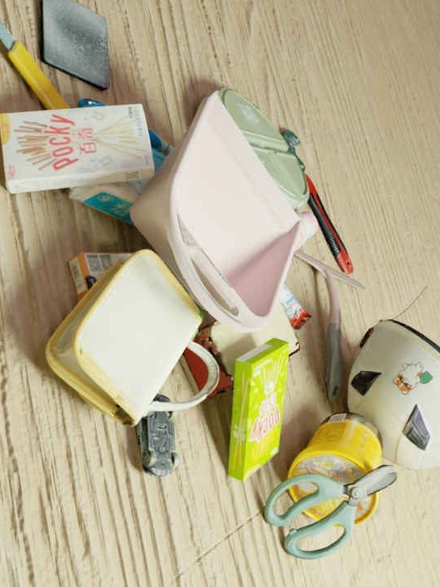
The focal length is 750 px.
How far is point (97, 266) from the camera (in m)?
0.865
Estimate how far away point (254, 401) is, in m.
0.891
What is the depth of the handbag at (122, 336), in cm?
80.1
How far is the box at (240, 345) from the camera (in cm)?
95.4
